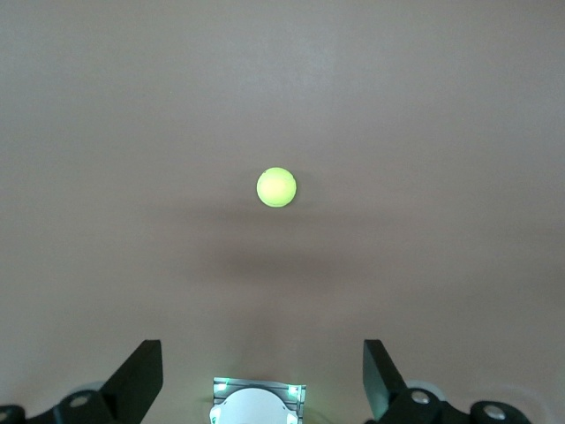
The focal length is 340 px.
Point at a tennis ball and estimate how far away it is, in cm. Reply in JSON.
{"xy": [275, 183], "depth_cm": 55.3}
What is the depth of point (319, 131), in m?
0.57
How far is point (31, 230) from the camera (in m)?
0.63
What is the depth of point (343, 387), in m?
0.70
